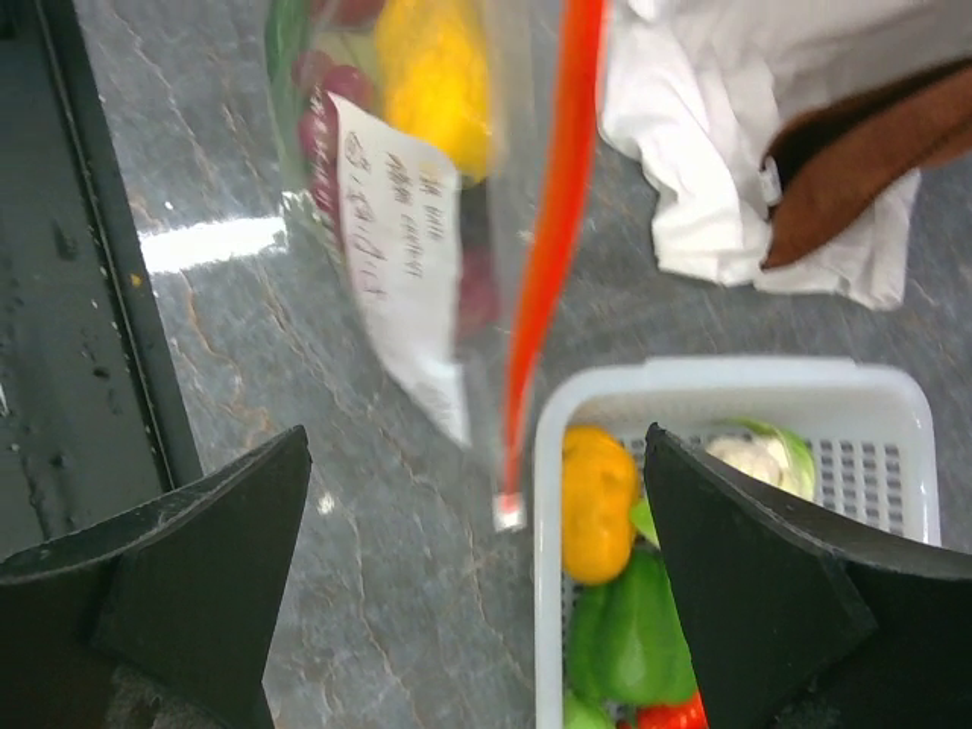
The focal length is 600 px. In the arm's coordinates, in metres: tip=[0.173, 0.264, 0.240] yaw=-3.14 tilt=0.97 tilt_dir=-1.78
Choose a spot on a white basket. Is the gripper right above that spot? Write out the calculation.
White basket: at (861, 416)
Going straight down, the gripper lands at: (369, 427)
Gap right in the image ≈ 0.305 m
Gap up in the image ≈ 0.005 m
Image right, in the arm's axes = (cos(yaw), sin(yaw)) = (cos(-3.14), sin(-3.14)) = (-1.000, -0.002)
Image up, in the arm's axes = (-sin(yaw), cos(yaw)) = (0.002, -1.000)
Move = gap right × image right + gap up × image up = 0.305 × (-1.000, -0.002) + 0.005 × (0.002, -1.000) = (-0.305, -0.006) m
New position = tip + move = (0.173, 0.264) + (-0.305, -0.006) = (-0.132, 0.258) m
Length of the move = √((-0.305)² + (-0.006)²) = 0.305 m
Lined up (within 0.02 m)? 0.305 ≥ 0.02, so no
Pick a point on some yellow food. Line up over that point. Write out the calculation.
Yellow food: at (602, 479)
Going straight down, the gripper lands at: (369, 427)
Gap right in the image ≈ 0.124 m
Gap up in the image ≈ -0.029 m
Image right, in the arm's axes = (cos(yaw), sin(yaw)) = (cos(-3.14), sin(-3.14)) = (-1.000, -0.002)
Image up, in the arm's axes = (-sin(yaw), cos(yaw)) = (0.002, -1.000)
Move = gap right × image right + gap up × image up = 0.124 × (-1.000, -0.002) + (-0.029) × (0.002, -1.000) = (-0.124, 0.029) m
New position = tip + move = (0.173, 0.264) + (-0.124, 0.029) = (0.049, 0.293) m
Length of the move = √((-0.124)² + 0.029²) = 0.127 m
Lined up before moving (within 0.02 m)? 0.127 ≥ 0.02, so no
